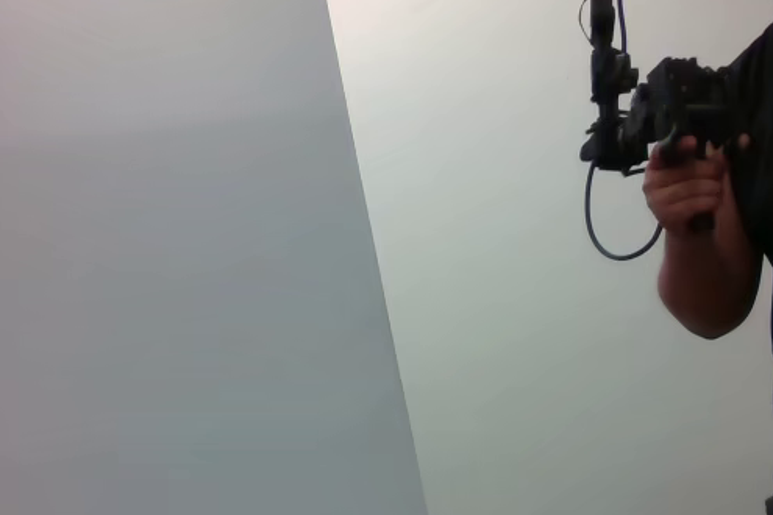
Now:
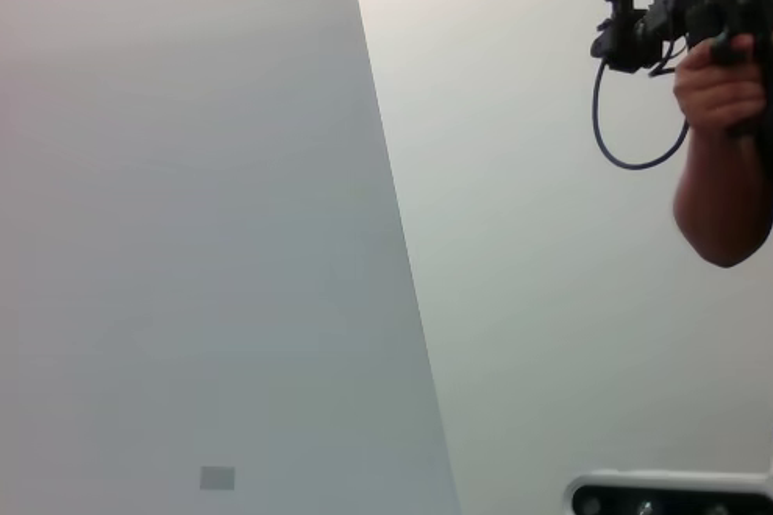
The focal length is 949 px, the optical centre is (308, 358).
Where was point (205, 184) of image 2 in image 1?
[197, 263]
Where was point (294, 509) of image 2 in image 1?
out of view
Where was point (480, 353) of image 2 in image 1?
[469, 423]
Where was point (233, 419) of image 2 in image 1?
[220, 491]
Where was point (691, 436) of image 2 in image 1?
[678, 509]
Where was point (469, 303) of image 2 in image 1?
[459, 374]
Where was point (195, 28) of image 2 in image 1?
[191, 117]
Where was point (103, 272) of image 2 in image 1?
[97, 346]
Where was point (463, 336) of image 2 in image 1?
[452, 406]
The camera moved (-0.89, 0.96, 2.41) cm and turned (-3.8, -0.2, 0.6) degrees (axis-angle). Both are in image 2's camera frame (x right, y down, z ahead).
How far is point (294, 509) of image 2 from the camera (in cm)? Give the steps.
Same point in image 1: out of view, so can't triangulate
Estimated depth ≈ 82.1 cm
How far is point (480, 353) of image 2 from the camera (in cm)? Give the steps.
Same point in image 1: (469, 423)
Lens distortion: small
Corrected for the turn = (469, 423) rotated by (3.8, 0.2, -0.6) degrees = (472, 358)
Parallax in x = 472 − 480 = -8 px, too small to triangulate
Estimated depth ≈ 174.1 cm
